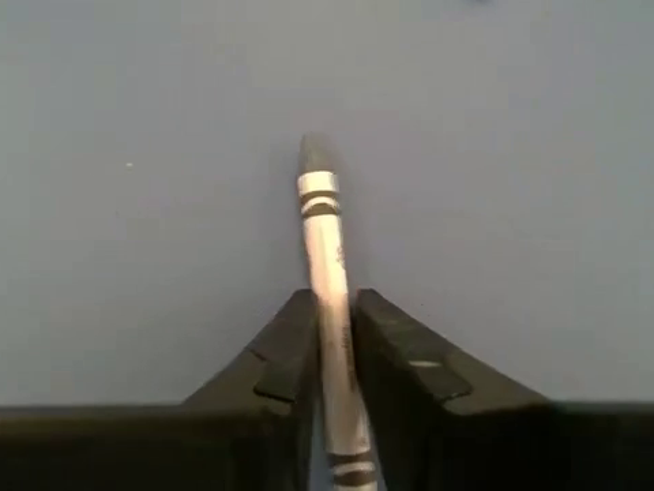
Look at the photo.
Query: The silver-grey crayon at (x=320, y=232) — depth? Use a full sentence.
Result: The camera's distance to the silver-grey crayon at (x=320, y=232) comes out to 10.0 cm.
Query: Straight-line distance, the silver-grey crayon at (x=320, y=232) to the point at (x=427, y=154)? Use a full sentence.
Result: The direct distance between the silver-grey crayon at (x=320, y=232) and the point at (x=427, y=154) works out to 3.8 cm.
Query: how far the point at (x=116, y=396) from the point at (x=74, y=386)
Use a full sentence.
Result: The estimated distance from the point at (x=74, y=386) to the point at (x=116, y=396) is 1.0 cm.
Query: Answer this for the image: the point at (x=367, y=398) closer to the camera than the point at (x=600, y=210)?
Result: Yes.
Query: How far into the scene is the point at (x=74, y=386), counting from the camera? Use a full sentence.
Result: Judging by eye, the point at (x=74, y=386) is 9.4 cm from the camera.
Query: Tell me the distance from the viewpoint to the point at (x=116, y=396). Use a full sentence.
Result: In camera coordinates, the point at (x=116, y=396) has a depth of 9.5 cm.
